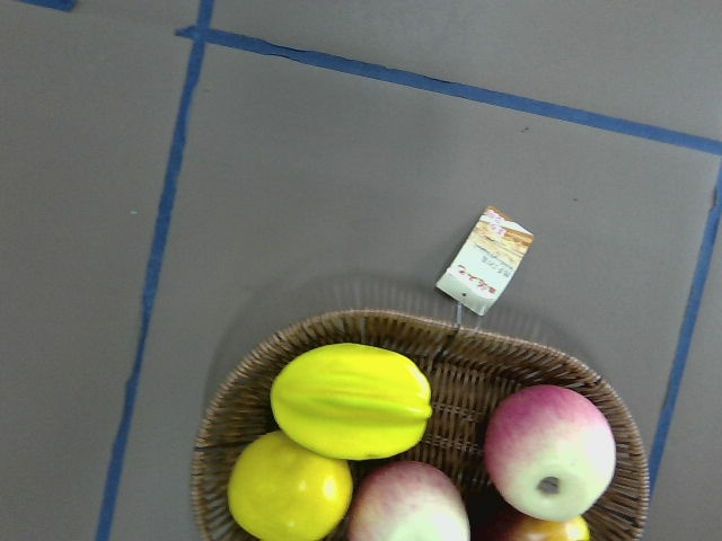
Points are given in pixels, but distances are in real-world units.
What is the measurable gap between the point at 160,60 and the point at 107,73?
0.04m

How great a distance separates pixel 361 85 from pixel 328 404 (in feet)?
0.73

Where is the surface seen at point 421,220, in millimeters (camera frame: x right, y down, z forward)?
(43, -36, 383)

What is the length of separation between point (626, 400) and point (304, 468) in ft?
0.83

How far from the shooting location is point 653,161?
15.35 inches

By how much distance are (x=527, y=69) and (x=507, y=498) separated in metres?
0.30

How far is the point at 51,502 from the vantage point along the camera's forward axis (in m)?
0.38

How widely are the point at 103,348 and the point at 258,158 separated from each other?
6.99 inches

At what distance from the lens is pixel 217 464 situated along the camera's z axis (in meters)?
0.35

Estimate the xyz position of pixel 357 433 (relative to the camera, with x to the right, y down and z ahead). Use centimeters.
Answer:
(-0.3, 10.2, 32.1)

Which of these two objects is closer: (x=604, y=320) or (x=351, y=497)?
(x=351, y=497)

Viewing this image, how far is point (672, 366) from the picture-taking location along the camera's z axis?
0.40 m

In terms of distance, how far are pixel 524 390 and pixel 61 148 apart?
1.194ft

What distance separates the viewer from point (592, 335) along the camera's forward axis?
39.6 cm

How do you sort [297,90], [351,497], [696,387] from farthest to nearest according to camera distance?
[696,387], [297,90], [351,497]

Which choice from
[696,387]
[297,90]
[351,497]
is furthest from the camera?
[696,387]

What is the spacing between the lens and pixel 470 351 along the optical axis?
361mm

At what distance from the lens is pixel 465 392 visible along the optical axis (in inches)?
15.11

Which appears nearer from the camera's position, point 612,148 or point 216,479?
point 216,479

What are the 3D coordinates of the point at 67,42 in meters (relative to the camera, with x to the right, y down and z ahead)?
(-0.205, -0.158, 0.361)

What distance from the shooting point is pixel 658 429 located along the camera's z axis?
1.325 ft

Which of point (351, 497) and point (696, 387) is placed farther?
point (696, 387)

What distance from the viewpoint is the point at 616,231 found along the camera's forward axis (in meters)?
0.39
